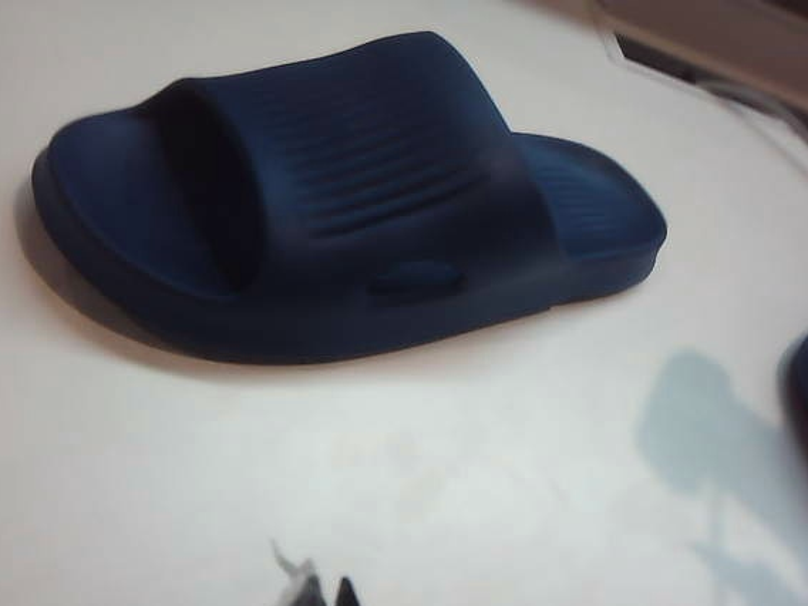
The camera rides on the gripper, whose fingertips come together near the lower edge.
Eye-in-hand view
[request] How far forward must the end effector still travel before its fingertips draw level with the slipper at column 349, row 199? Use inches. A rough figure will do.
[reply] Roughly 5 inches.
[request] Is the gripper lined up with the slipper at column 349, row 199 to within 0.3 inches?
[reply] No.
